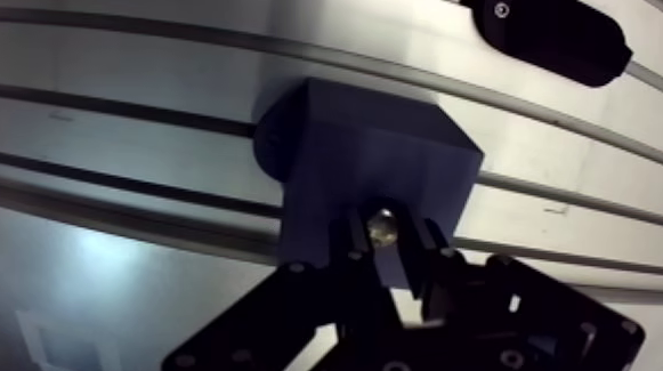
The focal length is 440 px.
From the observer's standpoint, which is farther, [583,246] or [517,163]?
[583,246]

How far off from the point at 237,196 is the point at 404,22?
0.138 m

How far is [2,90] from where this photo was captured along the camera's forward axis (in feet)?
0.708

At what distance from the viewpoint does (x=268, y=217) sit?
0.881 ft

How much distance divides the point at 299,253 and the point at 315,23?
114 millimetres

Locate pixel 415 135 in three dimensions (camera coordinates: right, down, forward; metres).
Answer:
(0.034, -0.020, 0.173)

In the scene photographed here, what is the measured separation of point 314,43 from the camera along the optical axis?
217 mm

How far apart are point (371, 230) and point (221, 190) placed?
115 millimetres

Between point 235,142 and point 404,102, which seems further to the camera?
point 235,142

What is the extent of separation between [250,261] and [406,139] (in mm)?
142

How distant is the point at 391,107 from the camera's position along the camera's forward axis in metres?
0.203

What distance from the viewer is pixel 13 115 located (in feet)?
0.725

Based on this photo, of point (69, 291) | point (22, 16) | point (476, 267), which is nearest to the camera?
point (476, 267)

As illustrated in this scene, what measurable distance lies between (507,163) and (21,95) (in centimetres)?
30.7

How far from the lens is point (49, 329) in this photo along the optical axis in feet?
0.984

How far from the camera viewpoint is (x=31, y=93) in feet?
0.719

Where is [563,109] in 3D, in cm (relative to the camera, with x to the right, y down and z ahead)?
(14.4, -4.7, 24.1)

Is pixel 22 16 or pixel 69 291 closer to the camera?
pixel 22 16

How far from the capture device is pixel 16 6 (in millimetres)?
188

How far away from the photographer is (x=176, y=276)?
273 millimetres

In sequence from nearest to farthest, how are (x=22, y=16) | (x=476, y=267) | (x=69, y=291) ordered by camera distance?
(x=476, y=267) → (x=22, y=16) → (x=69, y=291)

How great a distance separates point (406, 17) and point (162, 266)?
0.212 metres

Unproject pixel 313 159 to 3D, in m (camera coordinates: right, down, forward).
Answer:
(-0.007, -0.010, 0.173)
